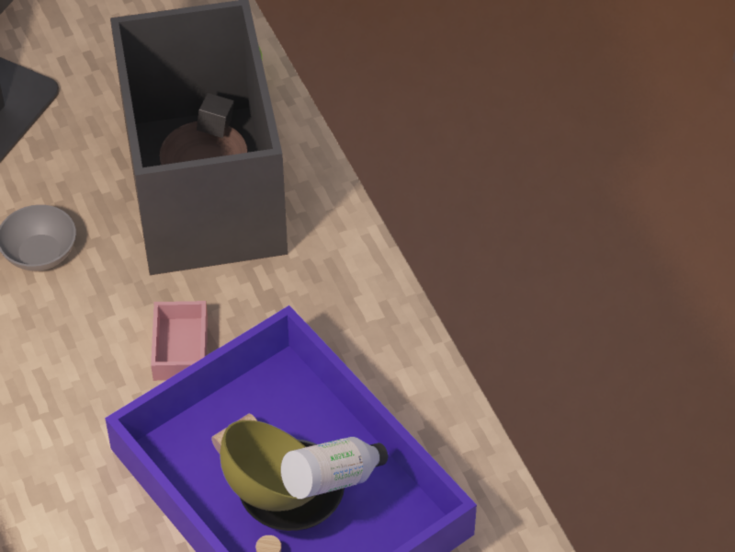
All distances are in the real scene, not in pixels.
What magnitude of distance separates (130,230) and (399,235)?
3.356 ft

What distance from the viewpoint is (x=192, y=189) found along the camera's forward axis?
2761mm

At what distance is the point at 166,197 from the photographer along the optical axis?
2764 millimetres

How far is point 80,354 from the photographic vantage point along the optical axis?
2.807 m

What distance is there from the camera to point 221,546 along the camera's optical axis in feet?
8.319

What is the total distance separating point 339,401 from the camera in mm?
2755

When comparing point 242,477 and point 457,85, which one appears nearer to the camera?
point 242,477

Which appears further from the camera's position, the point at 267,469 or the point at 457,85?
the point at 457,85

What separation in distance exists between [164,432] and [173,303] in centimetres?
19.5

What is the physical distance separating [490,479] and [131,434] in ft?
1.574

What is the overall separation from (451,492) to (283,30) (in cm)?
182.6

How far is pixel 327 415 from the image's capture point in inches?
107.93

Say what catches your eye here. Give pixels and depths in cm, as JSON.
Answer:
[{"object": "cube", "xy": [215, 115], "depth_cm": 297.8}]

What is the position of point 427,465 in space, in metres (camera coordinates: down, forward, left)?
(0.244, 2.610, -0.077)

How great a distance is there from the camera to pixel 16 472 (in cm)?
269.1

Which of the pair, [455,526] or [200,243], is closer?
[455,526]

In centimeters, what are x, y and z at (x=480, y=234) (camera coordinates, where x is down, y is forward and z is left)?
(-8.0, 388.2, -21.7)

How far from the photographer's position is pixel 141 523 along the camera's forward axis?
2.643 meters
